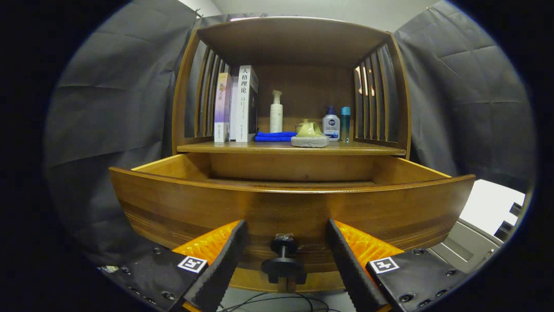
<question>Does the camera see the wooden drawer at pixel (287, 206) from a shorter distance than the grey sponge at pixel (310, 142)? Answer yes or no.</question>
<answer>Yes.</answer>
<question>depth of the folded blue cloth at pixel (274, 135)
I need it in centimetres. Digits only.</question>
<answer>51.7</answer>
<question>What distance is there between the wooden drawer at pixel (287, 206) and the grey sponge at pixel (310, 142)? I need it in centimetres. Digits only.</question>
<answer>22.0</answer>
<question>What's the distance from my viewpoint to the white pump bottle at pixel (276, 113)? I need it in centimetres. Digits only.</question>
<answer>56.1</answer>
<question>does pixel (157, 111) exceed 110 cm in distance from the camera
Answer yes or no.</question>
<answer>No.</answer>
